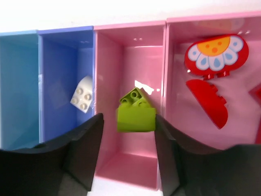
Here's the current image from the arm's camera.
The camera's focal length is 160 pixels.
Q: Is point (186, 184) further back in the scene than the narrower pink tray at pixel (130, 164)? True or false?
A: false
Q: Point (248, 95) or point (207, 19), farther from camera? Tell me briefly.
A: Point (248, 95) is the farther one.
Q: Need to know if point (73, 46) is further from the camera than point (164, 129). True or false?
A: true
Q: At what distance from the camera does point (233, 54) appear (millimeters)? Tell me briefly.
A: It's about 161 mm away.
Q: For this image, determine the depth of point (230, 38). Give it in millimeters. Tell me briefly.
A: It's about 161 mm away.
